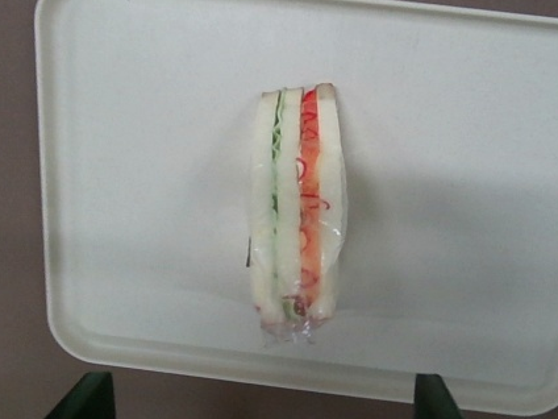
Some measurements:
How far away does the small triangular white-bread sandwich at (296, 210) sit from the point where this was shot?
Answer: 27.9 cm
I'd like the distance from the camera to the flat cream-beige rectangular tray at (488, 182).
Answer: 31.8 cm
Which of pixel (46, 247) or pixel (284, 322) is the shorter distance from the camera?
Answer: pixel (284, 322)
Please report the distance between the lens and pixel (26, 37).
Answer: 33.1 cm
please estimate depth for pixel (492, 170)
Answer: 31.6 cm
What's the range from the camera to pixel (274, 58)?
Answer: 31.4 cm
